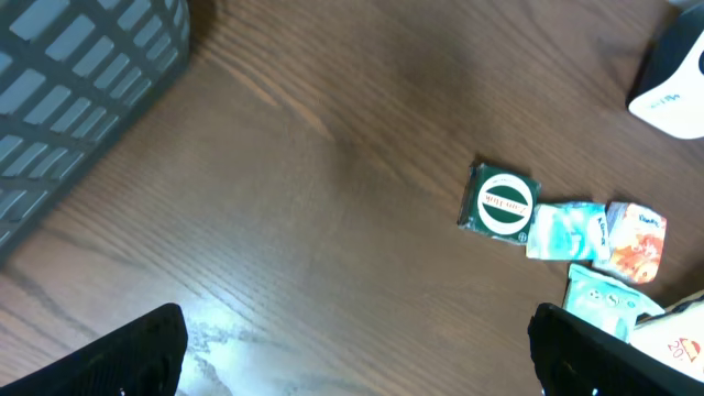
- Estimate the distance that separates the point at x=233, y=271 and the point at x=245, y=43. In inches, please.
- 8.3 inches
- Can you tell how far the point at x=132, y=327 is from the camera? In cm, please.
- 7.7 centimetres
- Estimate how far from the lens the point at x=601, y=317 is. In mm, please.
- 346 millimetres
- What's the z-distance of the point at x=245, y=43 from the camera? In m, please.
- 0.333 metres
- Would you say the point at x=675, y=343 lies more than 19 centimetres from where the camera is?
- yes
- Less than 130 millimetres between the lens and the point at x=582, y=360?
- yes
